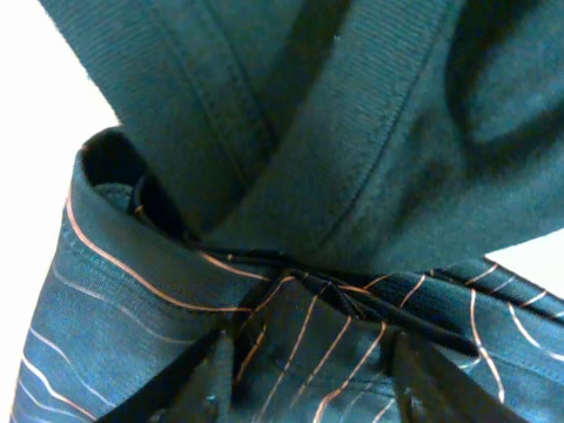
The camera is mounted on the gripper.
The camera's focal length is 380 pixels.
Looking through the camera, the point at (28, 86) is about 93 millimetres away.
As the crow flies, the point at (82, 78) to the point at (243, 313) is 66 millimetres.
The estimated distance from the point at (388, 264) to the point at (416, 56) is 44 millimetres.
The actual distance between the point at (28, 86) and the point at (148, 140) is close to 35 millimetres.
